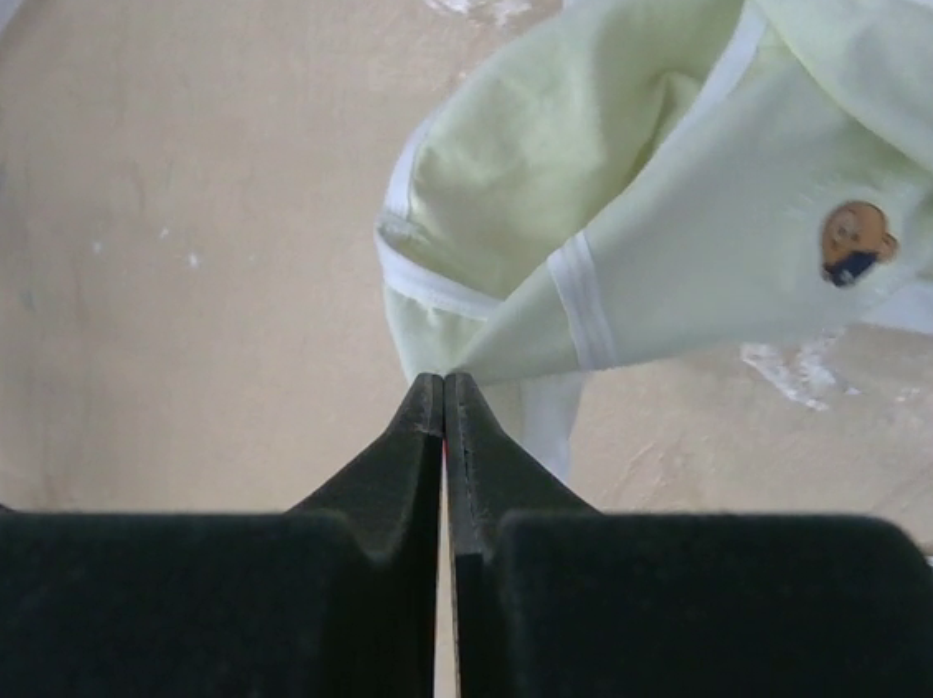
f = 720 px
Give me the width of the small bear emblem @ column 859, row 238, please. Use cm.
1.9 cm.
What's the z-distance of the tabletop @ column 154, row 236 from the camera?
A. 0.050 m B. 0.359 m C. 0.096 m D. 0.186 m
B.
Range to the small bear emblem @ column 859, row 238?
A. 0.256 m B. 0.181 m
B.
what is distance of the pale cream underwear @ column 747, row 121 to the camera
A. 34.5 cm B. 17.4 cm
B.
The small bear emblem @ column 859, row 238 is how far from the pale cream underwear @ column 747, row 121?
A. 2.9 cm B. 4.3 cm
B.
